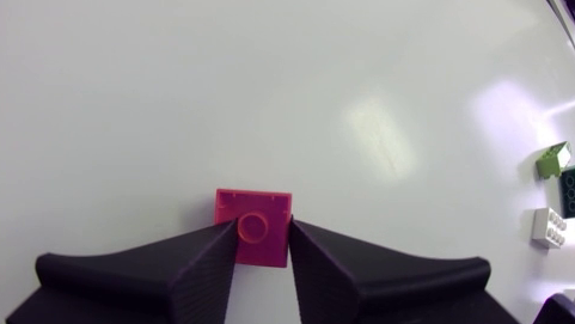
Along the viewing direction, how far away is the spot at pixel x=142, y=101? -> I'd estimate 13.9 cm.
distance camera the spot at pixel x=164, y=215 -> The camera is 13.1 cm from the spot at pixel x=164, y=215.
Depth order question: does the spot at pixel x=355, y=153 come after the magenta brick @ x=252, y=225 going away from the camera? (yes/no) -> Yes
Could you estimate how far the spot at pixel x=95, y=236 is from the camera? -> The depth is 12.0 cm.
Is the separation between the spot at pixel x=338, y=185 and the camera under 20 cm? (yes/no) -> Yes
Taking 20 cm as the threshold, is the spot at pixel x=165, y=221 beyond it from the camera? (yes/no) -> No
